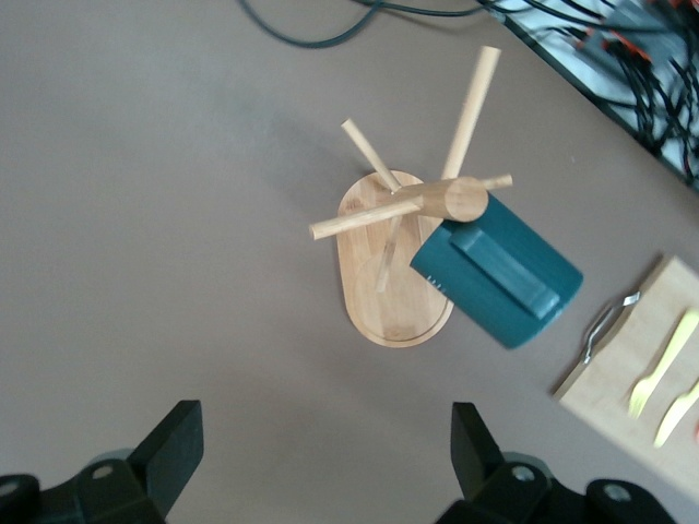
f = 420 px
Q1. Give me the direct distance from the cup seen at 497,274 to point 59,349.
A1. 516 mm.

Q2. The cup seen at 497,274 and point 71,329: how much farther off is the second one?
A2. 247 mm.

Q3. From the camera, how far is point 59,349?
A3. 505 mm.

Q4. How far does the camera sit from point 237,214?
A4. 501 mm.

